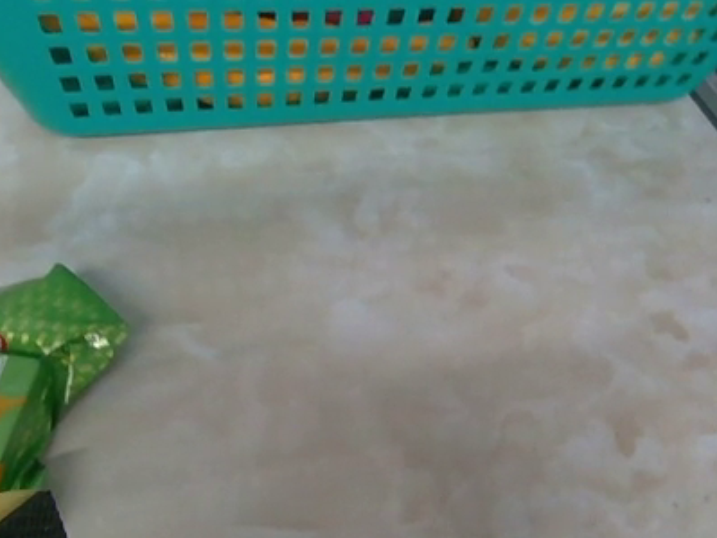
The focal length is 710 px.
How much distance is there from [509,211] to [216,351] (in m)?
0.120

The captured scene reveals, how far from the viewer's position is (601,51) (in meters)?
0.268

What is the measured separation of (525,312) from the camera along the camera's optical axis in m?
0.236

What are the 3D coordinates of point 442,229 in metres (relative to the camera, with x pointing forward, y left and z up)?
(0.256, -0.031, 0.014)

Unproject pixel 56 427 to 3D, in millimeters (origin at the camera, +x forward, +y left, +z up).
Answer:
(199, 82, -43)

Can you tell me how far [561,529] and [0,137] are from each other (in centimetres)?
23.4

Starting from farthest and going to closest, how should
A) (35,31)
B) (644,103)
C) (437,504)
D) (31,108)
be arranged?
(644,103)
(31,108)
(35,31)
(437,504)

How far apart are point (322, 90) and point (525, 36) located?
0.257 feet

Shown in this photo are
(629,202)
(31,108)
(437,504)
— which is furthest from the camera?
(629,202)

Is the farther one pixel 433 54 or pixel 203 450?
pixel 433 54

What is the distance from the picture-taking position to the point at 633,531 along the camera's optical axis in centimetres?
19.3

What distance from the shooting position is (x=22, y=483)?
180 millimetres

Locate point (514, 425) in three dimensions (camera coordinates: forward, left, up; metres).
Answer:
(0.210, -0.047, -0.047)

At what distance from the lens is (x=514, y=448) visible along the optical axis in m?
0.205

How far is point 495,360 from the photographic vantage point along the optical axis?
0.734 feet

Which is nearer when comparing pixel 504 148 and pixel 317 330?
pixel 317 330

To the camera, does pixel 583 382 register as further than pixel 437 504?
Yes

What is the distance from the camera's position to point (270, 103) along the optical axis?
268 mm

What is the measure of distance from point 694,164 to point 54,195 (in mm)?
252

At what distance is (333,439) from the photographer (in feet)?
0.667

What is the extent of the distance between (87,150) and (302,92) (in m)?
0.082

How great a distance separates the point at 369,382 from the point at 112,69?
0.131 m

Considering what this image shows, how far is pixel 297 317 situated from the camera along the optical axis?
0.748 feet
